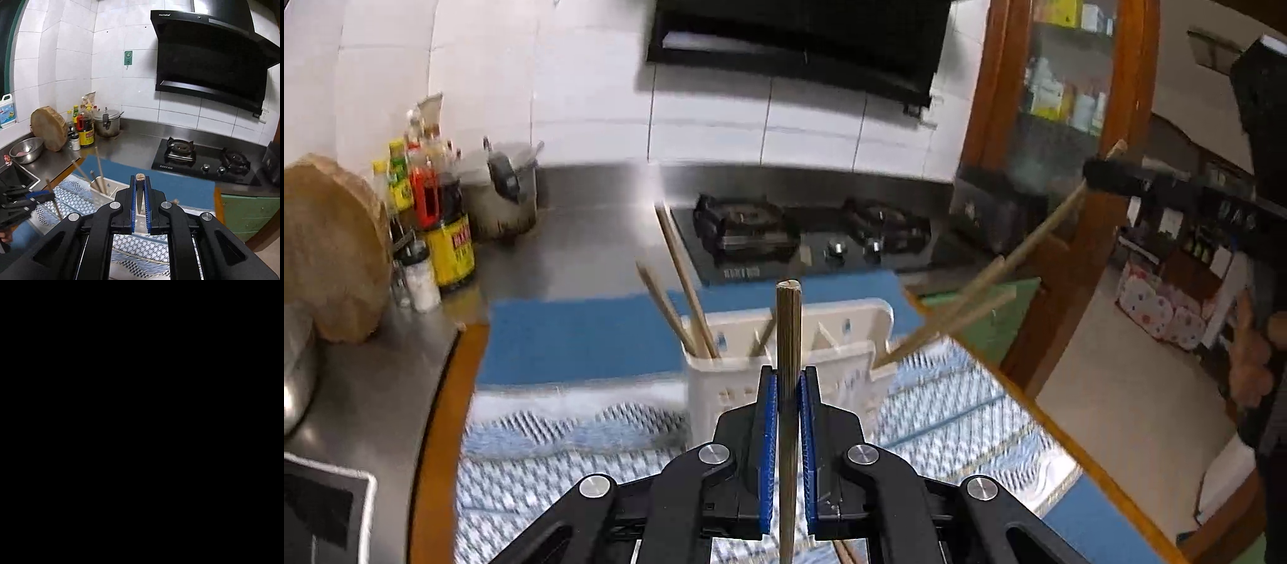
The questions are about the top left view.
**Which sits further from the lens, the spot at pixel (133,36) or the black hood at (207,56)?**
The farther one is the spot at pixel (133,36).

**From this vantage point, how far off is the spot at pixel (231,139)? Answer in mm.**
Looks like 921 mm.

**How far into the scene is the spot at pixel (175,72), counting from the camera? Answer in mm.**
830 mm or so.

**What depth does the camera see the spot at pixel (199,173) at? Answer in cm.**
Looks like 68.0 cm.

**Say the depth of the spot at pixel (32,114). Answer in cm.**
Roughly 71.8 cm.

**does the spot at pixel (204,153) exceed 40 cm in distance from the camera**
yep

